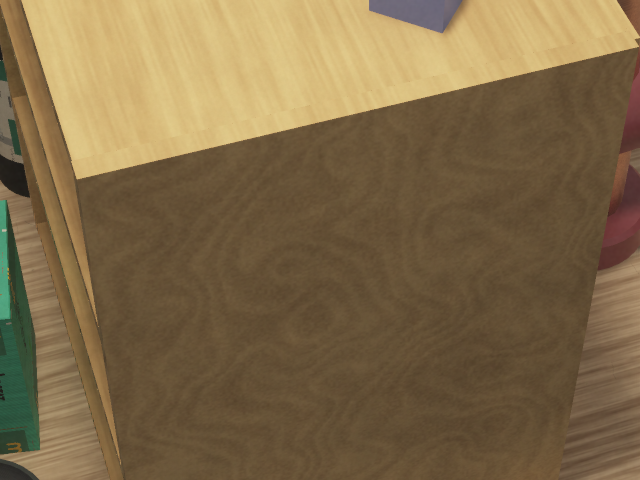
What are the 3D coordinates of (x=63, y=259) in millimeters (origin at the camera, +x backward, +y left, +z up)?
(-1155, 168, -13)

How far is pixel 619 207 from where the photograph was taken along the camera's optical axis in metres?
1.334

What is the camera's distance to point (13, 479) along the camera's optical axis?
1202mm

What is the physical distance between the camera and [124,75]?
2.871 ft

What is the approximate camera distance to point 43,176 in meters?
1.202

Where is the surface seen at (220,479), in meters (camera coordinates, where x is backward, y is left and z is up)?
(-1.064, 0.060, -0.144)

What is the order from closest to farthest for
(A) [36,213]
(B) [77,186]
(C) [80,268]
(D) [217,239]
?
(B) [77,186] → (D) [217,239] → (C) [80,268] → (A) [36,213]

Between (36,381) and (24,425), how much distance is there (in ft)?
0.201

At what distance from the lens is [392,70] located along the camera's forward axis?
0.877m

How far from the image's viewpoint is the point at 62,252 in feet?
3.801

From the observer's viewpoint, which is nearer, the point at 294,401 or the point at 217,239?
the point at 217,239

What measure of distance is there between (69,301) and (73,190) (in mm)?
309

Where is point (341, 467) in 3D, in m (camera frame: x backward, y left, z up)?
(-1.097, -0.013, -0.142)

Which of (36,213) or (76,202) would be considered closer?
(76,202)

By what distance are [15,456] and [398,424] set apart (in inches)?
12.02

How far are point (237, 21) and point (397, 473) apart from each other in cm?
35.5

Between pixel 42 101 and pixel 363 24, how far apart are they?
0.810 ft

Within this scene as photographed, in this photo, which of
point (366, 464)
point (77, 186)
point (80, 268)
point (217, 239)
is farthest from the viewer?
point (366, 464)

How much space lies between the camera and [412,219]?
933 millimetres

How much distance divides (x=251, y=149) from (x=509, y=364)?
0.946ft

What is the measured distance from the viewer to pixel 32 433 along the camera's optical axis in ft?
4.002

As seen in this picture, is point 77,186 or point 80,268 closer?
point 77,186

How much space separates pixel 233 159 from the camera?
85.4 centimetres
